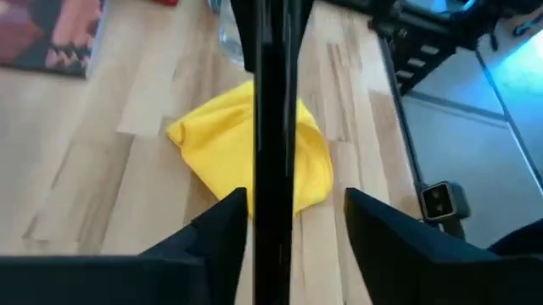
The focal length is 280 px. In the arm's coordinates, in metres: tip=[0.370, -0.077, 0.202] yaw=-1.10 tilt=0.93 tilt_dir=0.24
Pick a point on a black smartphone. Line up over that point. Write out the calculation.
Black smartphone: at (273, 101)
Spot straight below the gripper: (226, 274)
Error right in the image ≈ -0.023 m, ignoring height (the point only appears right of the landing spot because of the viewpoint)
Error up in the image ≈ 0.012 m
Image right, in the arm's axes = (cos(yaw), sin(yaw)) = (cos(-1.10), sin(-1.10)) = (0.454, -0.891)
Image up, in the arm's axes = (-sin(yaw), cos(yaw)) = (0.891, 0.454)
Move = error right * image right + error up * image up = -0.023 * (0.454, -0.891) + 0.012 * (0.891, 0.454) = (0.000, 0.026) m
Goal = tip + move = (0.370, -0.077) + (0.000, 0.026) = (0.370, -0.051) m
Length of the move = sqrt(0.000^2 + 0.026^2) = 0.026 m
Already lined up (within 0.02 m)? 0.026 >= 0.02, so no
